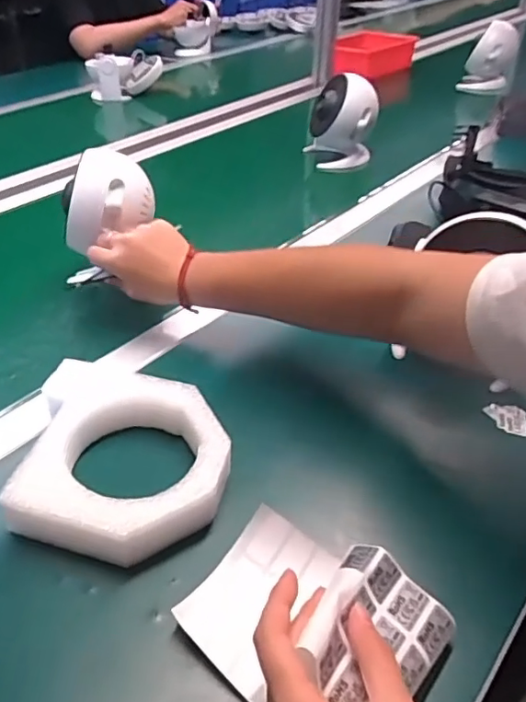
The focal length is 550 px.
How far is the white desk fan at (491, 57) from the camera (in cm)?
130.9
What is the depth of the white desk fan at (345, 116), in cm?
93.4
